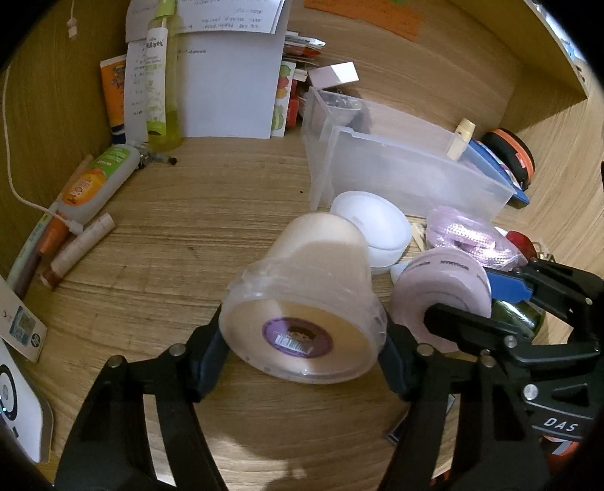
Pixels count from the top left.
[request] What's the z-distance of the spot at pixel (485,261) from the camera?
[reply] ~12.7 cm
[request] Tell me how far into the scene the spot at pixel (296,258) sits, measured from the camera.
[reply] ~8.3 cm
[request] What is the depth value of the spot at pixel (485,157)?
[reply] ~34.4 cm
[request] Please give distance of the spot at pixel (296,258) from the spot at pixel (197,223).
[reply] ~11.8 cm
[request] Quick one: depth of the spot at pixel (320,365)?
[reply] ~8.7 cm
